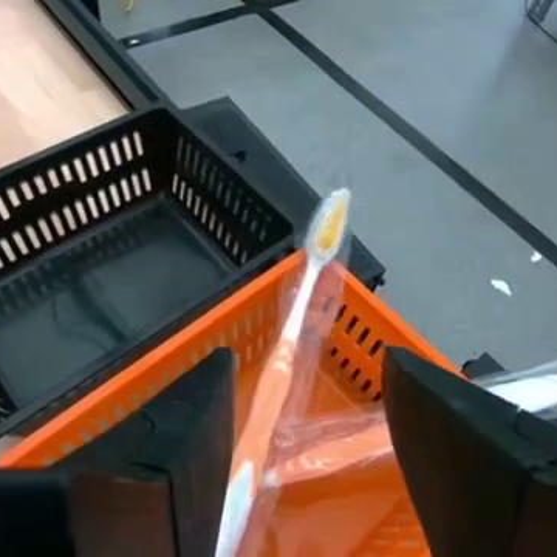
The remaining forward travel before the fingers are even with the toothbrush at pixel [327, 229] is 9.7 cm.
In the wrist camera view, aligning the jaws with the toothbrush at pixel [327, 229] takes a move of 1.6 cm to the right and 0.5 cm up.
